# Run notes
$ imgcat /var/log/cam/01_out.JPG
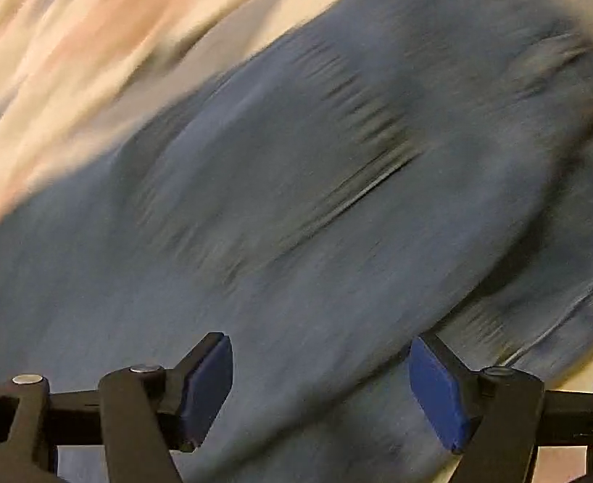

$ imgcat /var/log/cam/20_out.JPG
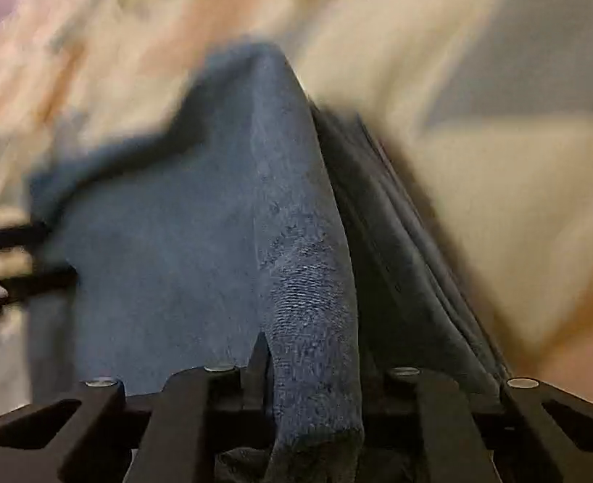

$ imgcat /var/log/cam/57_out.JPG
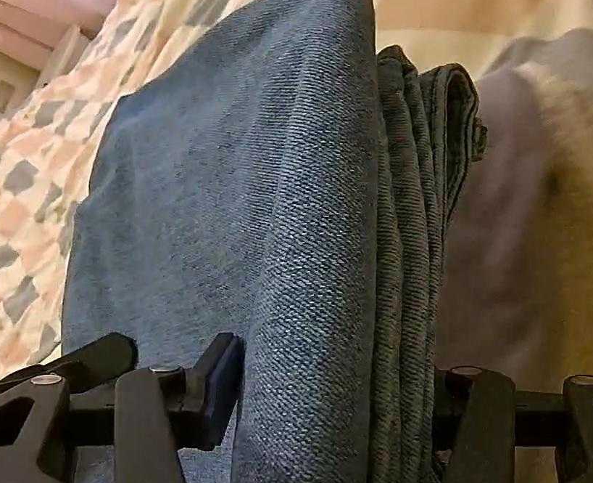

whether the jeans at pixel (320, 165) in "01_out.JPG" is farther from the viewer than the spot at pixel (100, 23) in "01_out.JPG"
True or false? False
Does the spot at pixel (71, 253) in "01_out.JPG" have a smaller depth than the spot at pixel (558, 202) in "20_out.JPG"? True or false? False
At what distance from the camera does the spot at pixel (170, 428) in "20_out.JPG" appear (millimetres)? 76
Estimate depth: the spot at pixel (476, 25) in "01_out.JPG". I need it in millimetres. 226
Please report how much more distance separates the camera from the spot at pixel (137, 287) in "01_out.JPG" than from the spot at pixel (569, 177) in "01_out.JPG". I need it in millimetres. 43
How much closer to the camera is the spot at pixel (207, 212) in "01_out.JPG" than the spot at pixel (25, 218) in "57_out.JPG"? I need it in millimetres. 1128
